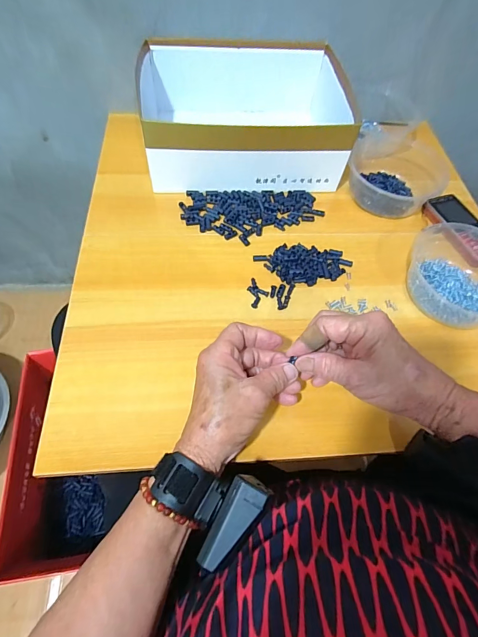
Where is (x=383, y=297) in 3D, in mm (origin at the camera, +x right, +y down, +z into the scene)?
(187, -28, 455)

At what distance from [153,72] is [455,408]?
643 millimetres

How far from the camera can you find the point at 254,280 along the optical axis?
1.487 ft

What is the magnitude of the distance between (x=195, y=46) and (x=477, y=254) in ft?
1.757

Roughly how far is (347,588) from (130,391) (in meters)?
0.248

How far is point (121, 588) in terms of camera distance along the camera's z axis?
237 millimetres

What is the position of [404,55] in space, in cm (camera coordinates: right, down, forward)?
(28.0, -44.6, 59.7)

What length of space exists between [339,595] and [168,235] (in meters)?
0.422

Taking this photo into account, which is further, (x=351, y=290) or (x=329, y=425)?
(x=351, y=290)

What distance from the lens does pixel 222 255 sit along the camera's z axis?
0.474 meters

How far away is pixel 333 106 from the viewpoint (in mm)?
626

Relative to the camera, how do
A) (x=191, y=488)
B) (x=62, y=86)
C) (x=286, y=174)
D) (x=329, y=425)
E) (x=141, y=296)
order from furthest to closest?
(x=62, y=86) > (x=286, y=174) > (x=141, y=296) > (x=329, y=425) > (x=191, y=488)

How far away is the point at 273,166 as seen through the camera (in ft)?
1.689

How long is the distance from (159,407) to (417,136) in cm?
66.9

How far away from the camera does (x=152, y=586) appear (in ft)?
0.814

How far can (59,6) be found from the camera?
1.656 ft

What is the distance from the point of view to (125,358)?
1.258ft

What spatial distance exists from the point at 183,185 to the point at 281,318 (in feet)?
0.844

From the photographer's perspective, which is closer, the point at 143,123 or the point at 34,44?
the point at 143,123

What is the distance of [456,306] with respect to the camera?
1.446 ft

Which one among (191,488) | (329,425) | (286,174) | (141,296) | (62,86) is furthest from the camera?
(62,86)

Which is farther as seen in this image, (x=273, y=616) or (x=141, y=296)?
(x=141, y=296)

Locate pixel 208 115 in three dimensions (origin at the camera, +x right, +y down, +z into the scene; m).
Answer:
(-0.055, -0.373, 0.647)
